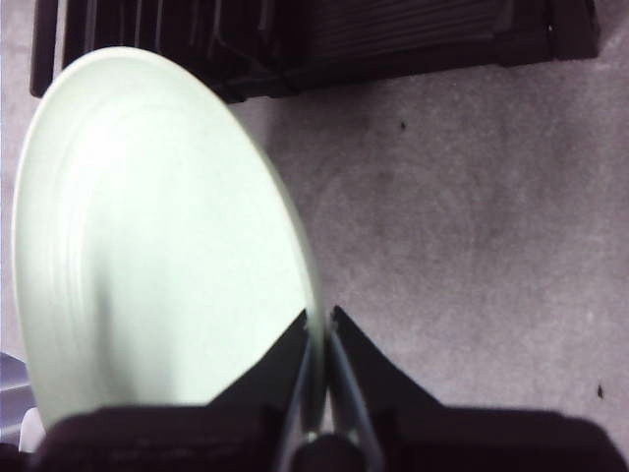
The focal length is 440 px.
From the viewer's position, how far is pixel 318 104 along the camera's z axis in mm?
298

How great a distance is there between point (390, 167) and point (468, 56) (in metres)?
0.072

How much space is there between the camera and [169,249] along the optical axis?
192 mm

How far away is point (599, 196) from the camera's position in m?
0.205

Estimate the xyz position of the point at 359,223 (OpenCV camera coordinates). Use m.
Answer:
(0.023, -0.007, 0.277)

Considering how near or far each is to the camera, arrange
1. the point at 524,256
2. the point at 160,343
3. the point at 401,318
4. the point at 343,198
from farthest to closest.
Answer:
the point at 343,198 → the point at 401,318 → the point at 524,256 → the point at 160,343

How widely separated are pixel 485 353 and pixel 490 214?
0.238 ft

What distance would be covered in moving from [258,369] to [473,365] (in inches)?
6.87

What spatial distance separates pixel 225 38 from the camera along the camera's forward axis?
244 mm

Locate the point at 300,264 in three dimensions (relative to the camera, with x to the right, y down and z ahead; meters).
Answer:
(-0.006, 0.008, 0.117)

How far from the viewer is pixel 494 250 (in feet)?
0.756

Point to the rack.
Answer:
[344,40]

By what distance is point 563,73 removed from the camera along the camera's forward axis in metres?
0.216

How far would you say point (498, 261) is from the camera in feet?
0.752

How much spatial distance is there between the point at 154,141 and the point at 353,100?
143 millimetres

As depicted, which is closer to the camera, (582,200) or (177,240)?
(177,240)

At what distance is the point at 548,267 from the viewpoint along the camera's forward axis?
216 millimetres

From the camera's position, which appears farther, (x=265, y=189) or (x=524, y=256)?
(x=524, y=256)

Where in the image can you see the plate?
(148, 237)
